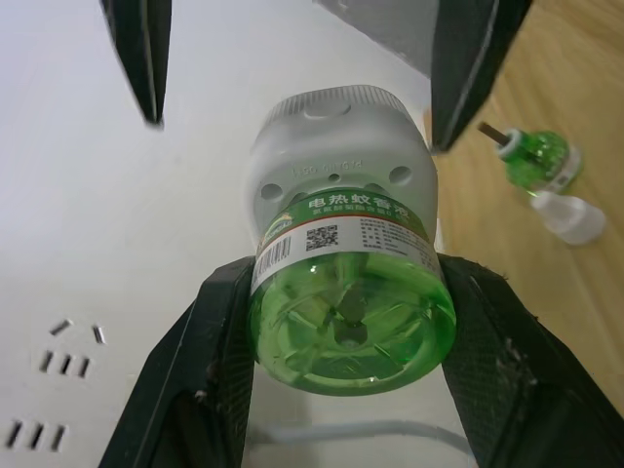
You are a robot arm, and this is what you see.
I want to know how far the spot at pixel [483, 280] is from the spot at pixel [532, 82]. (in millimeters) Approximately 384 mm
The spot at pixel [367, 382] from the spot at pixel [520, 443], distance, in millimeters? Approximately 31 mm
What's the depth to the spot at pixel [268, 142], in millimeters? Approximately 97 mm
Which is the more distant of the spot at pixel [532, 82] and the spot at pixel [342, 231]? The spot at pixel [532, 82]
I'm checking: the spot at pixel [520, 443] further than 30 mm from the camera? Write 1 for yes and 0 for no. 1
